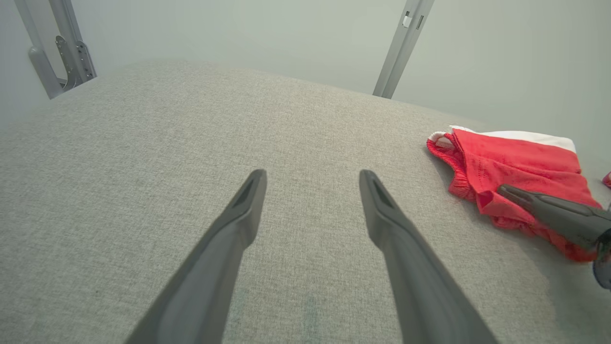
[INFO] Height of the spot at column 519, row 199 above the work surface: 32mm.
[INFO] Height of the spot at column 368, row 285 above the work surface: 0mm.
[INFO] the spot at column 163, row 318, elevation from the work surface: 107mm.
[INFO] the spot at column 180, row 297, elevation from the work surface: 106mm.
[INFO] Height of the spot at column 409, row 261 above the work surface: 112mm.
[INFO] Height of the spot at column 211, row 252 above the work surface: 103mm.
